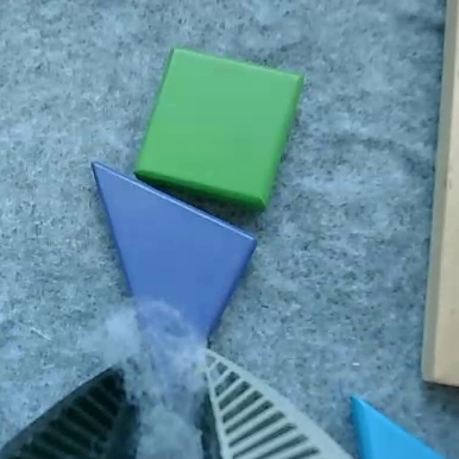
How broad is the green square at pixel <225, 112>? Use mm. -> 33 millimeters wide.
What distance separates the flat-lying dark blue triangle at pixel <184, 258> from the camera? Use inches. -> 5.1 inches or so.
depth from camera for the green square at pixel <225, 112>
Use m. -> Looks like 0.133 meters.
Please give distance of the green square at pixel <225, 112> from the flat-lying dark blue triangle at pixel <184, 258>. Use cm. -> 3.8 centimeters
